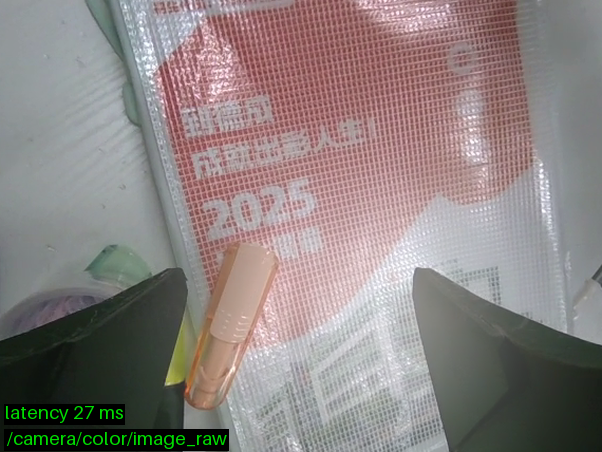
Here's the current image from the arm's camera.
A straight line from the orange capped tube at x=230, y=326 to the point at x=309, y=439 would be 10 centimeters long.
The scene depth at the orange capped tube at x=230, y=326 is 20 centimeters.
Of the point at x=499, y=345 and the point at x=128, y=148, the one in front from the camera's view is the point at x=499, y=345.
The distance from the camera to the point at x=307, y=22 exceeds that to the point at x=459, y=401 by 11 centimeters.
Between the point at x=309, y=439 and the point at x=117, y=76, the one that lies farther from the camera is the point at x=309, y=439.
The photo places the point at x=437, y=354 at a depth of 12 centimeters.
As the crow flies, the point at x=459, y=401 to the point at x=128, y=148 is 18 centimeters.
